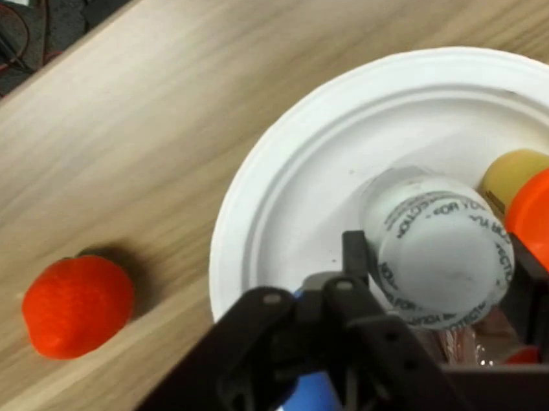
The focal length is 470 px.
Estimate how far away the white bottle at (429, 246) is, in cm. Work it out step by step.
Actual size ~ 3.9 cm
Endpoints: (377, 258), (505, 231)
Size in pixels = sqrt((505 - 377)**2 + (258 - 231)**2) = 131 px
Distance from the camera = focal length * actual size / size in pixels = 470 * 3.9 / 131 = 14.0 cm
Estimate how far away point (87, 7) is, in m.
1.143
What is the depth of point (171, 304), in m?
0.247
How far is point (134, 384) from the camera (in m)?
0.260
